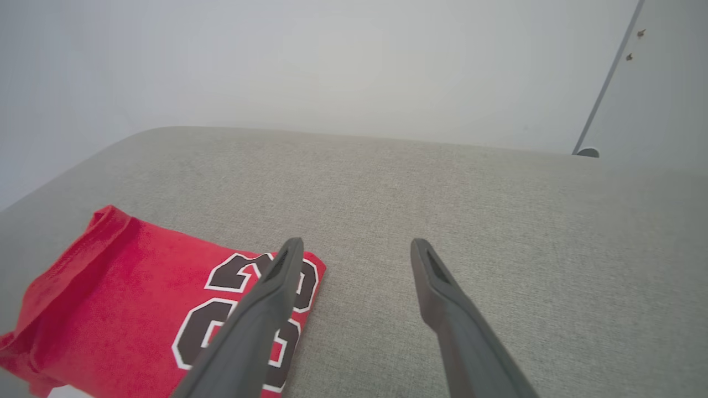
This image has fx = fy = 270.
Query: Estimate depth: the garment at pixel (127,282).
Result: Approx. 20.6 cm
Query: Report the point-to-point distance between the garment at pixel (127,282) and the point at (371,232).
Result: Approx. 20.6 cm
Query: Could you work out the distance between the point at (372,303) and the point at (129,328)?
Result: Approx. 17.2 cm
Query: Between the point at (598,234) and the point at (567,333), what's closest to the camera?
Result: The point at (567,333)
